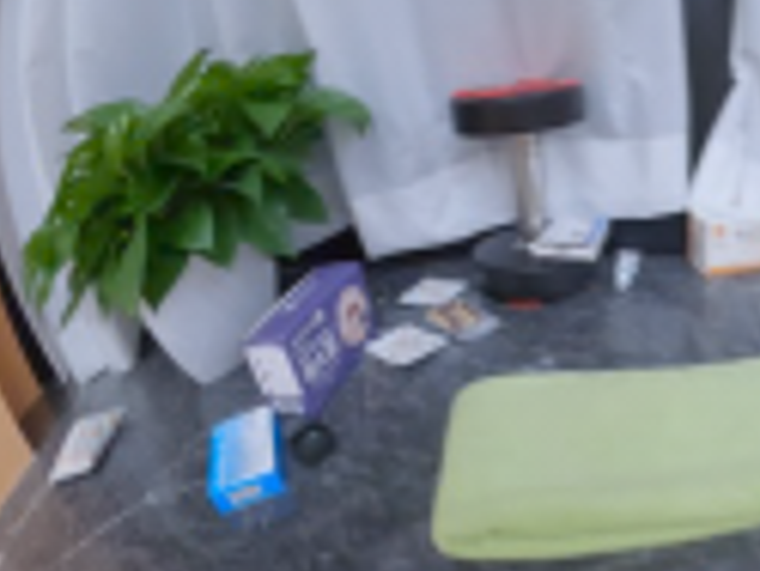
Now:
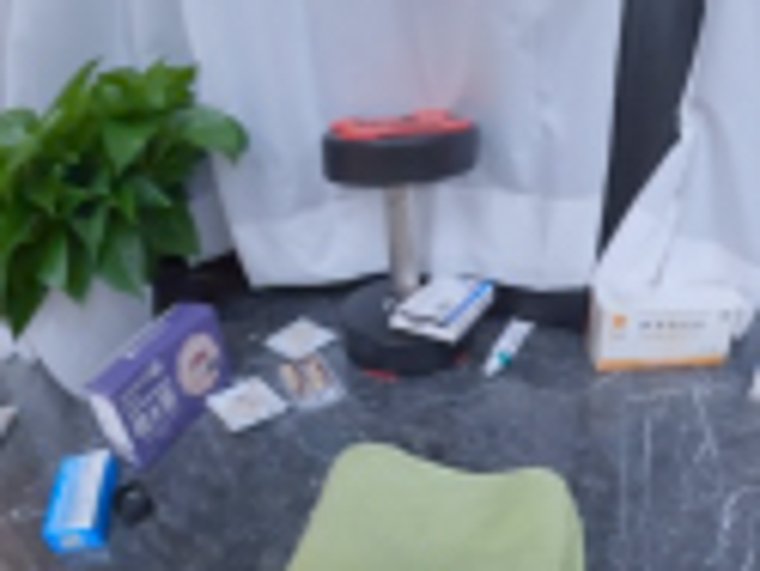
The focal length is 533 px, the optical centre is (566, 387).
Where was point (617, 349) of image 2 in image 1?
[719, 256]
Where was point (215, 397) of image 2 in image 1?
[373, 344]
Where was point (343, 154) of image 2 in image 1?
[477, 111]
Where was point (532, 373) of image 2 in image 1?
[655, 285]
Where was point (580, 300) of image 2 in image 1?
[678, 224]
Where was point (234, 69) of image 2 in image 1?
[350, 52]
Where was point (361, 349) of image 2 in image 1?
[503, 285]
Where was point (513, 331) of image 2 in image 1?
[625, 259]
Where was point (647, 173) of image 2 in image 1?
[714, 113]
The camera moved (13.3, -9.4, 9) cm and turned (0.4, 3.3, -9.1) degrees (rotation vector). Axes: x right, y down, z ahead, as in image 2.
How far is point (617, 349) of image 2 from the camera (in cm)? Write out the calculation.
Match in image 1: (719, 256)
Lens distortion: too large to triangulate
Estimated depth ≈ 59.8 cm
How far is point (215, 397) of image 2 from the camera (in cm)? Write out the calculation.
Match in image 1: (373, 344)
Lens distortion: too large to triangulate
Estimated depth ≈ 49.6 cm
